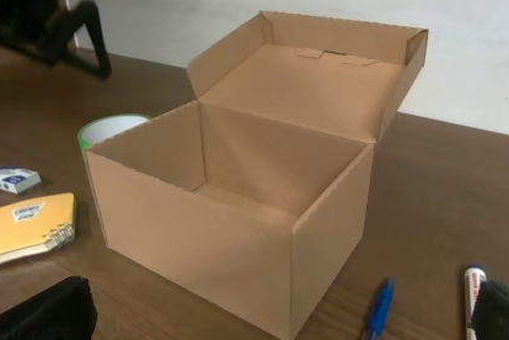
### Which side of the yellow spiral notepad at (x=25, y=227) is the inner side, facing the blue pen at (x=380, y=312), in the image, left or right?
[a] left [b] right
b

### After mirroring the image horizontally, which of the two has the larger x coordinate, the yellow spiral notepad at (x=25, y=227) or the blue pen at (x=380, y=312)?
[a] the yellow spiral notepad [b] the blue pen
a

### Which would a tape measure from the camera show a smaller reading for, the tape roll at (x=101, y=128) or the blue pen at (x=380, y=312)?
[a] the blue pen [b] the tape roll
a

